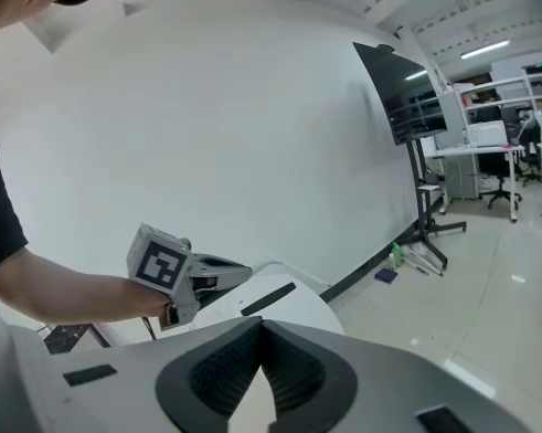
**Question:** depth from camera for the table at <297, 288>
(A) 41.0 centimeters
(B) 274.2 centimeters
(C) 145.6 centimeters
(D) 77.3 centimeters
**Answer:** D

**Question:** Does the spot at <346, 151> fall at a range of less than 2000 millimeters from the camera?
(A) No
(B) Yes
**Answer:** B

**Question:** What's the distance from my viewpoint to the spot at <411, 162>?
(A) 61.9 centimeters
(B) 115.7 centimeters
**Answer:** B

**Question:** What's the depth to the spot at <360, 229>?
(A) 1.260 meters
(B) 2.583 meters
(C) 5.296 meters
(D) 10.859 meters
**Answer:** A

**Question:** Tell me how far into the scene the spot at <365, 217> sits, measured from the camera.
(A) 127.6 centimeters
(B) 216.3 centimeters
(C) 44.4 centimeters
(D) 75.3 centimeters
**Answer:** A

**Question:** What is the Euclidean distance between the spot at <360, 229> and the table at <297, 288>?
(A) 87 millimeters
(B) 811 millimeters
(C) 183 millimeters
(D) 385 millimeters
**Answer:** B

